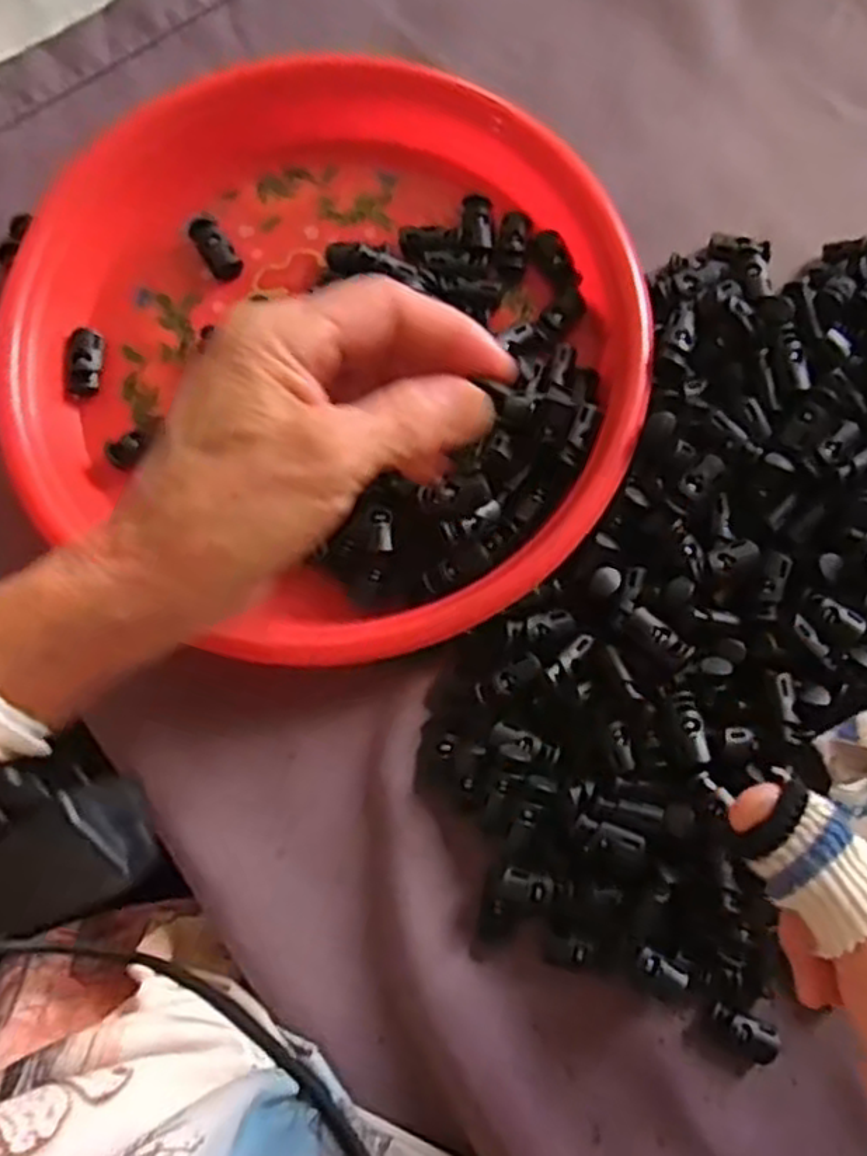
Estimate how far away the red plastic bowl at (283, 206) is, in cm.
37.1
